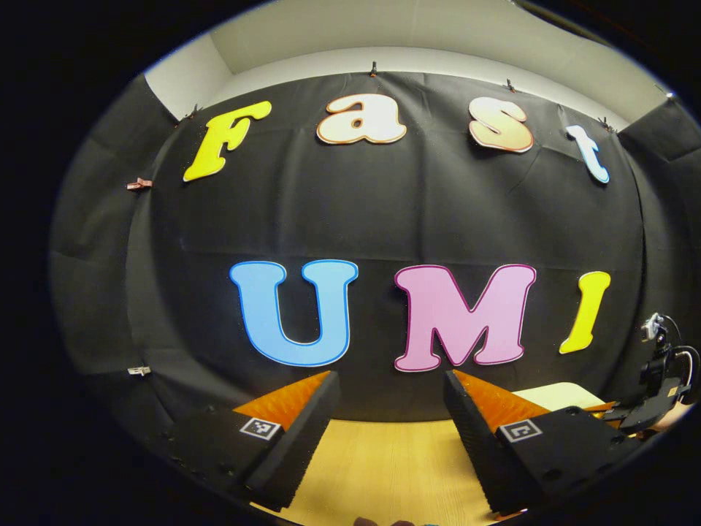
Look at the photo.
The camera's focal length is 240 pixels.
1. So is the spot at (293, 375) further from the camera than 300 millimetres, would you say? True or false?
true
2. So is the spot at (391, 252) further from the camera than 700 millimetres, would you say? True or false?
false
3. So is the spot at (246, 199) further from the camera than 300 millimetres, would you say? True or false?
true
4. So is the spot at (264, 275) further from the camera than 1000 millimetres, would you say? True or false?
false
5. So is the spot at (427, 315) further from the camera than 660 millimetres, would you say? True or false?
false
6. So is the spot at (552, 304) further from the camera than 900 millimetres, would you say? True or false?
false
